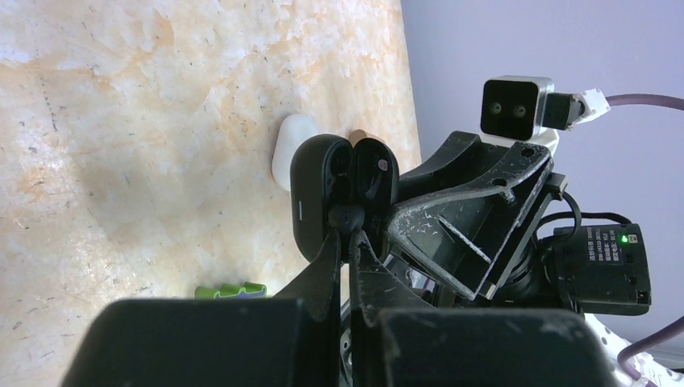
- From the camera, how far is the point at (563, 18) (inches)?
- approximately 19.5 in
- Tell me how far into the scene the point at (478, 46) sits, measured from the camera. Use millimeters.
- approximately 558 mm
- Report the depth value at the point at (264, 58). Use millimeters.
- approximately 286 mm
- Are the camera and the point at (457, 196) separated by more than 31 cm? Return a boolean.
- false
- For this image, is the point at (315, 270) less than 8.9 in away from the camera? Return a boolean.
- true
